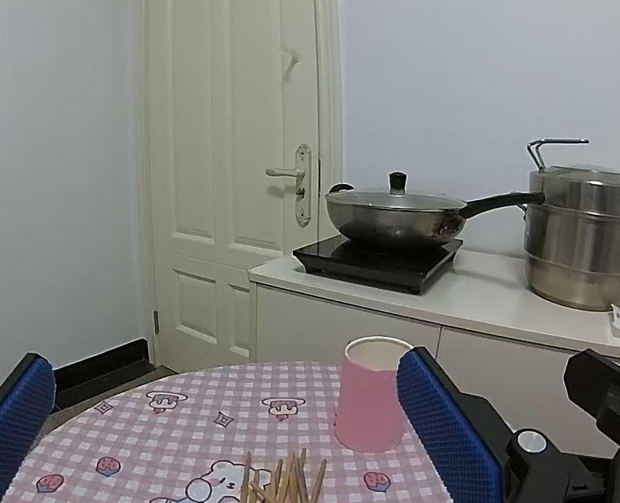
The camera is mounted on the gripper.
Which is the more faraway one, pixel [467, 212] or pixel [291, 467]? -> pixel [467, 212]
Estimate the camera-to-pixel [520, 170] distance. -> 983 mm
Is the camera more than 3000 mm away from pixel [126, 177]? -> no
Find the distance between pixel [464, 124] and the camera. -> 1037 mm
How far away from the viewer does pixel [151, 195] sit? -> 1721 mm
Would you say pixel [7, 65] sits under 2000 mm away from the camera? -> yes
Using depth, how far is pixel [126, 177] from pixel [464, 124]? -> 1371 mm
